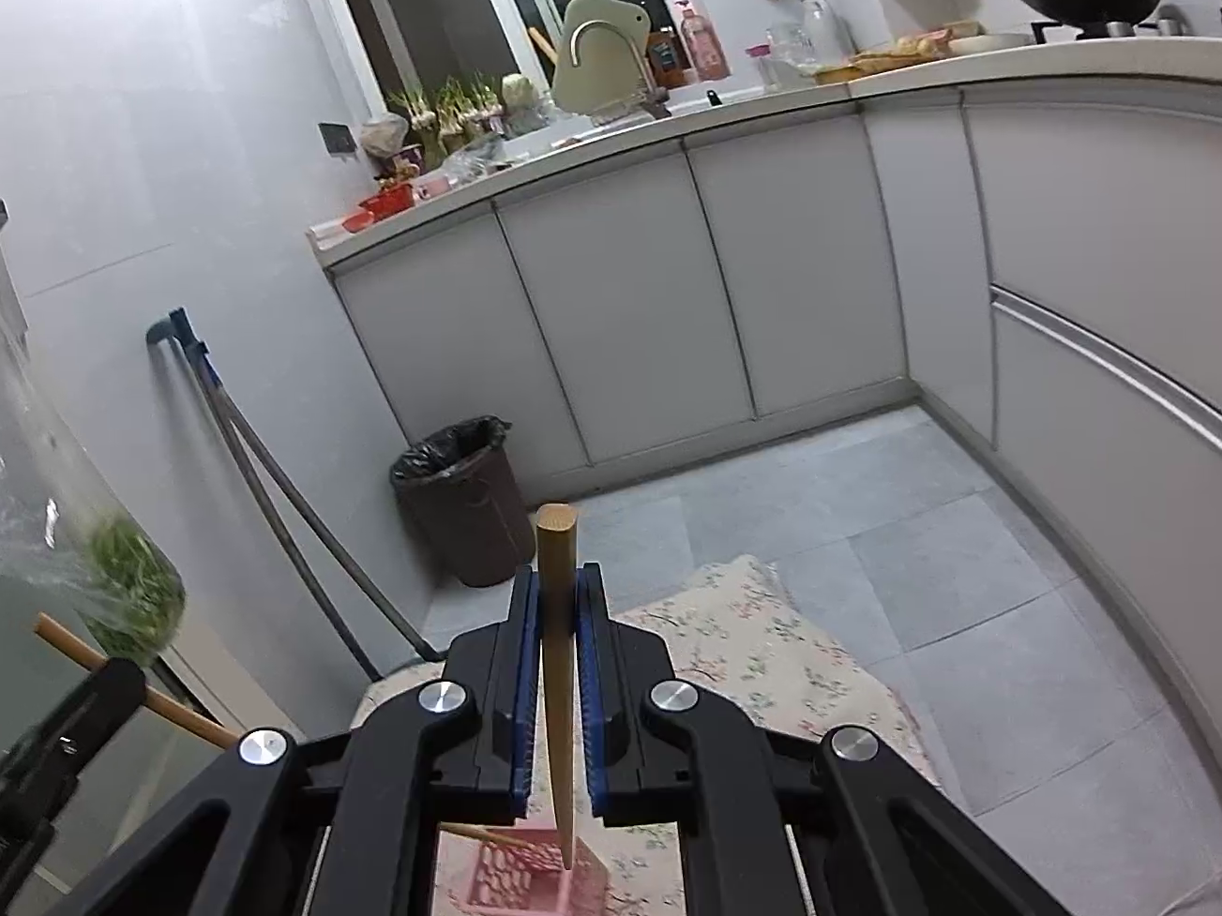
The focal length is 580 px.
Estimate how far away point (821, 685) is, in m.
0.470
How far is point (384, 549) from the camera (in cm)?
114.4
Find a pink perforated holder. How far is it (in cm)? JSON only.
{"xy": [523, 888], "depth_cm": 36.0}
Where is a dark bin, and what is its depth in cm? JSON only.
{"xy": [456, 486], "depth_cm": 112.4}
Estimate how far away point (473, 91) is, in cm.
153.2
